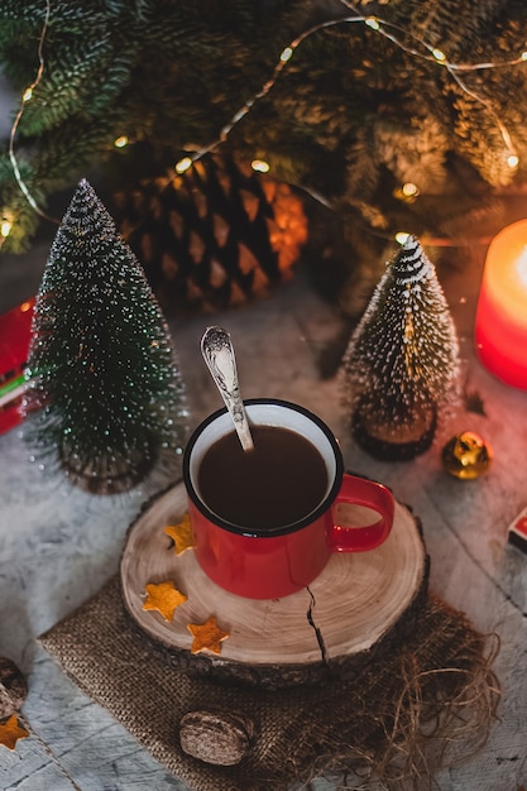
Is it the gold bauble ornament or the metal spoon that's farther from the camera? The gold bauble ornament.
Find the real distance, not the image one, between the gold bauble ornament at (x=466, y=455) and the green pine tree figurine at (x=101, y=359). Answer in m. My estimate is 0.221 m.
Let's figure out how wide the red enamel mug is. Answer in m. I'd say 0.100 m.
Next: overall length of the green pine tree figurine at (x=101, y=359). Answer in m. Around 0.166 m, longest side.
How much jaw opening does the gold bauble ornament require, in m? 0.028 m wide.
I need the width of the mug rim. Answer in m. About 0.077 m.
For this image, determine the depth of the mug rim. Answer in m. 0.648 m from the camera.
